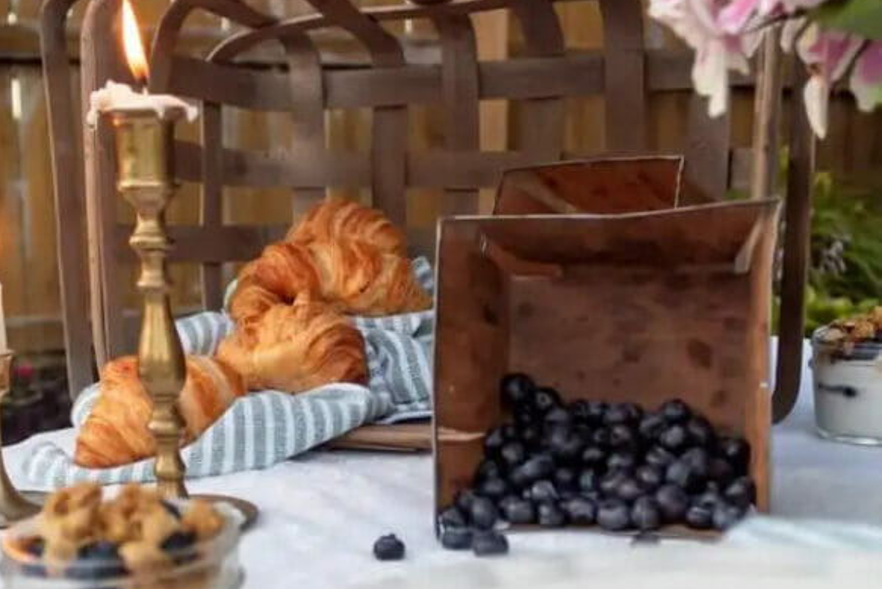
viewer distance to the croissant at (327, 279) (centimeters) = 113.7
the woven wood basket at (381, 71) depth from viewpoint (centimeters) = 116.0
the pile of blueberry at (599, 470) camera range (centimeters) = 87.3
the striped linen cloth at (277, 409) camera depth (centimeters) = 99.0
the croissant at (327, 279) / the woven wood basket at (381, 71) distance (centimeters) = 12.7
